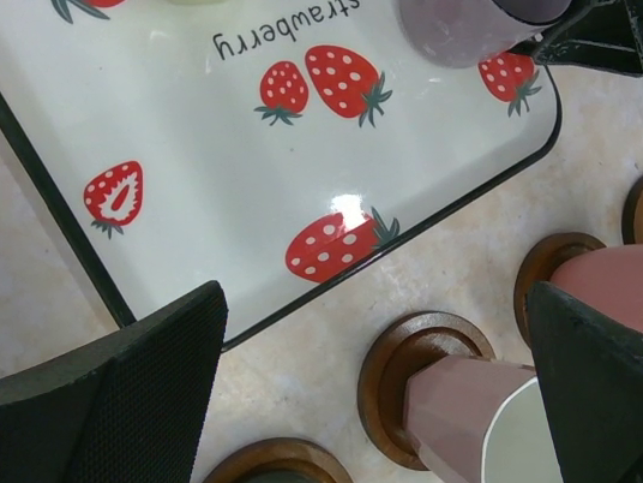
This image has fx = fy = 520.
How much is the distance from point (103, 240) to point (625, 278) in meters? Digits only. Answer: 0.319
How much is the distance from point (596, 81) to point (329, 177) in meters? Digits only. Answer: 0.267
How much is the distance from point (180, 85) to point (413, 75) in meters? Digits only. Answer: 0.161
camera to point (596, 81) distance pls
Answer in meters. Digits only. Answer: 0.428
